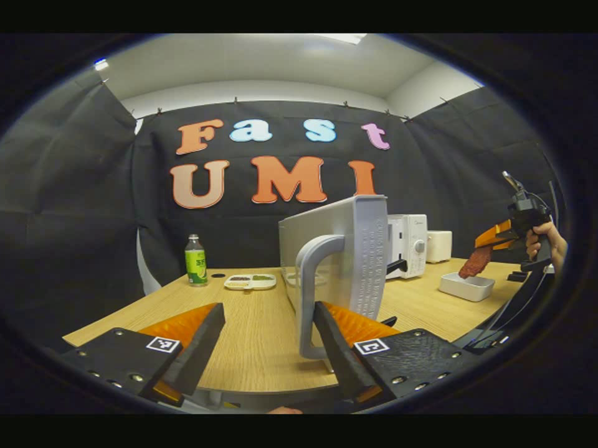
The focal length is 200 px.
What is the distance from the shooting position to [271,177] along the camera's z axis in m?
0.935

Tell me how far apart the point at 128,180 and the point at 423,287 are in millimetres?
1458

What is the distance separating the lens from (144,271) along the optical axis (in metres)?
0.855

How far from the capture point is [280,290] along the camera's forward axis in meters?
0.551

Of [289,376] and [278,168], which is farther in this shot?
[278,168]

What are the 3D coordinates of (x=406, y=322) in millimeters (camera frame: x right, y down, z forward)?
(205, 196, 282)

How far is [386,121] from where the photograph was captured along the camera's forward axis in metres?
1.051

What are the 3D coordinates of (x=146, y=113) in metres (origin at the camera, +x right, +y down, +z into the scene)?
(-1.114, -1.002, 0.960)

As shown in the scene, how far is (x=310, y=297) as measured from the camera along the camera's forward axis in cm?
14.5

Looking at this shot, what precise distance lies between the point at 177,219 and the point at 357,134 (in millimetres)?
1119

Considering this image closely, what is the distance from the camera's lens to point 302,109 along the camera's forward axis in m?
1.025

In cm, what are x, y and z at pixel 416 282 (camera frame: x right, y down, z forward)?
(35.7, 18.8, 49.5)

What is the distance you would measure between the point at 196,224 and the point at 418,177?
1258mm

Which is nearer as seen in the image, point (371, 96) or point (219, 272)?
point (219, 272)

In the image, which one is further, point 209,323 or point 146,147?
point 146,147

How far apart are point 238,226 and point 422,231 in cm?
75.9

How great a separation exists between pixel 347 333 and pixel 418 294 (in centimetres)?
42.5

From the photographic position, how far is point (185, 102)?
1.057 metres

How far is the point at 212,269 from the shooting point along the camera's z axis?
2.759 feet

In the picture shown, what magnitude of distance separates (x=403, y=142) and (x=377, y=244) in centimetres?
121.9

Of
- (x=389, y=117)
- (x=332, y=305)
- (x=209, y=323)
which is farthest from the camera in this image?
(x=389, y=117)

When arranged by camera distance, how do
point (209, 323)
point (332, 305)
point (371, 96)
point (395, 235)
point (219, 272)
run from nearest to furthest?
point (209, 323) → point (332, 305) → point (395, 235) → point (219, 272) → point (371, 96)

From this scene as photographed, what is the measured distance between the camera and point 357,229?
0.139 metres
